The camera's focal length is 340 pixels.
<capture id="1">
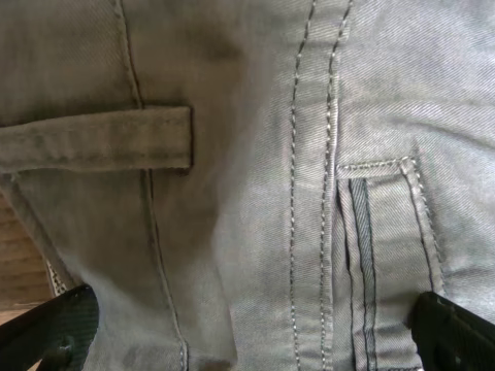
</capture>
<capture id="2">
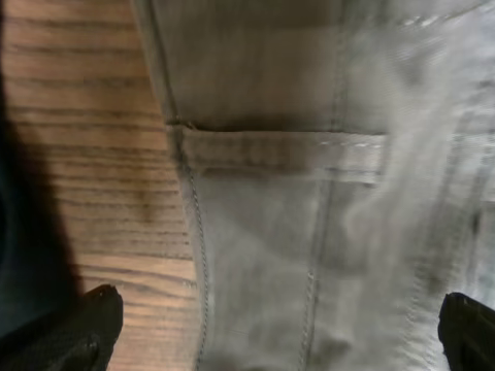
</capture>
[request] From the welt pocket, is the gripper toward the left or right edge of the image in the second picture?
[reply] Left
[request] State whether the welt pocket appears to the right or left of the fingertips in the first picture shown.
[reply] Left
